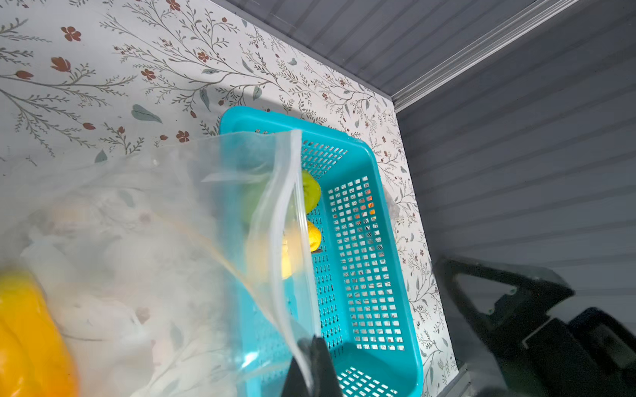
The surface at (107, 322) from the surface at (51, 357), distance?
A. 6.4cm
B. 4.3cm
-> B
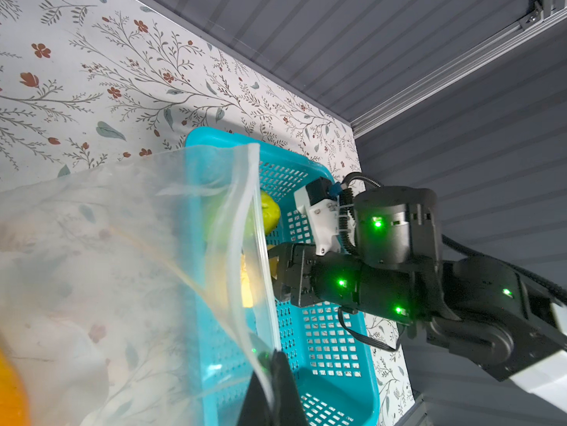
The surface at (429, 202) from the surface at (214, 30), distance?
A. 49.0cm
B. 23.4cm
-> A
